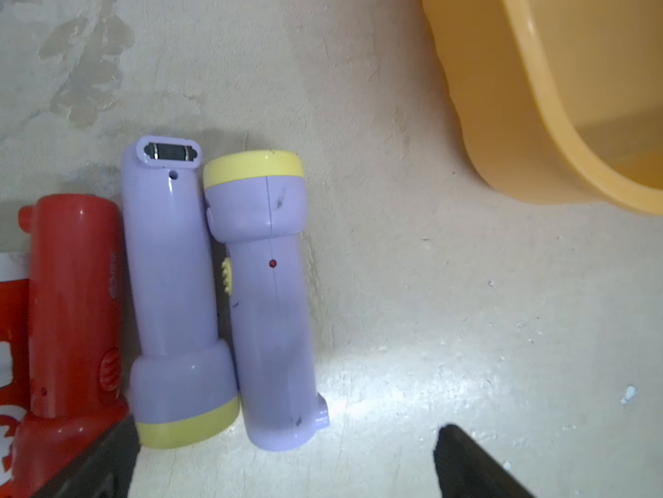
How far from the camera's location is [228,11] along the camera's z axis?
17.5cm

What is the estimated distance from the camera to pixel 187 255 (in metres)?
0.136

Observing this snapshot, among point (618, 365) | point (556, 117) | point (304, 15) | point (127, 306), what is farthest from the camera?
point (618, 365)

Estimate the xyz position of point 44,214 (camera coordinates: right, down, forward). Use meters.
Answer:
(-0.122, -0.014, 0.128)

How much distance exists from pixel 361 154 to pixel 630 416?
0.199 metres

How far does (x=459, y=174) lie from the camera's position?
7.60 inches

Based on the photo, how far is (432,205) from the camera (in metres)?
0.190

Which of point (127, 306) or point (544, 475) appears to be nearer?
point (127, 306)

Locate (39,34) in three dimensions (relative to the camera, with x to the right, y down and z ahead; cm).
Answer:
(-15.3, -10.5, 15.8)

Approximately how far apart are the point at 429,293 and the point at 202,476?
0.149 meters

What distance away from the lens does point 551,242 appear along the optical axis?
20.0 centimetres

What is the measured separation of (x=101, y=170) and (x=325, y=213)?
0.119 metres

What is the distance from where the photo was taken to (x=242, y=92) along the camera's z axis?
0.175 meters

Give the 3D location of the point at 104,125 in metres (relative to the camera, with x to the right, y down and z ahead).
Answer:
(-0.119, -0.060, 0.162)

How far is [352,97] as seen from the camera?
185 mm

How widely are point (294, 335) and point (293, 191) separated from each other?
0.186ft

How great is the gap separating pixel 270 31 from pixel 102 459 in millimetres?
191

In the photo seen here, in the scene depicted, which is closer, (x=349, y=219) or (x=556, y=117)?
(x=556, y=117)

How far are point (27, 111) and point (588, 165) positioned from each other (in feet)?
0.809

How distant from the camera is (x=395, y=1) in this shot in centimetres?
19.1

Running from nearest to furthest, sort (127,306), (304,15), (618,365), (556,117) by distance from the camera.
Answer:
(556,117) → (127,306) → (304,15) → (618,365)

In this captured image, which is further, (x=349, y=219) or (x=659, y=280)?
(x=659, y=280)

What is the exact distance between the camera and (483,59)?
0.475 feet
